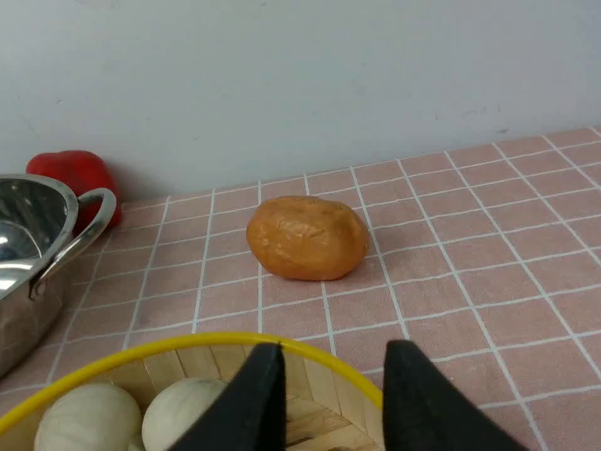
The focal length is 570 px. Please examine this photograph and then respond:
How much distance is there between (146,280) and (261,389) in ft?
1.139

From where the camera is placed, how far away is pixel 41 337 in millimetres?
357

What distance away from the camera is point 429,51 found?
0.479m

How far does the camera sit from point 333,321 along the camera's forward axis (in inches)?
13.67

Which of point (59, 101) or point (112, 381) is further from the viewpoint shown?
point (59, 101)

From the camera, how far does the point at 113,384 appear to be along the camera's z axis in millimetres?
269

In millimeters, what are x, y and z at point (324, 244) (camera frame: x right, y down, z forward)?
(15, 12, 355)

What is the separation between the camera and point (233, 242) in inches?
17.42

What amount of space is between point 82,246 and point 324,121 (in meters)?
0.253

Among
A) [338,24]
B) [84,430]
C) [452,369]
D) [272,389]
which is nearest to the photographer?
[272,389]

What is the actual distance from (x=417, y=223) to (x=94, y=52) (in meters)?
0.296

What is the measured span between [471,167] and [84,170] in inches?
12.67

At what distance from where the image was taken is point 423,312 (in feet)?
1.109

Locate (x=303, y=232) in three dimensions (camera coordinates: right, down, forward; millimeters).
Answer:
(2, 5, 359)

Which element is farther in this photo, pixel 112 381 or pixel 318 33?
pixel 318 33

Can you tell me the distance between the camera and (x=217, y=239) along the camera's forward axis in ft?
1.483

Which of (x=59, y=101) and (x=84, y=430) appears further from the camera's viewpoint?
(x=59, y=101)

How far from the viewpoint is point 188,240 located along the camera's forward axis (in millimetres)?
459

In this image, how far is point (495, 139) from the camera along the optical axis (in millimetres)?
529

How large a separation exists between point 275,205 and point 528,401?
0.633 feet

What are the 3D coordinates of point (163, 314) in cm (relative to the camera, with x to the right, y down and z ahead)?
(-9.3, 6.1, 38.6)

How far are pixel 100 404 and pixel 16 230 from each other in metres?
0.236

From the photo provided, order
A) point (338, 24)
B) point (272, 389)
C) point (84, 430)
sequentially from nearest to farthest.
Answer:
point (272, 389)
point (84, 430)
point (338, 24)
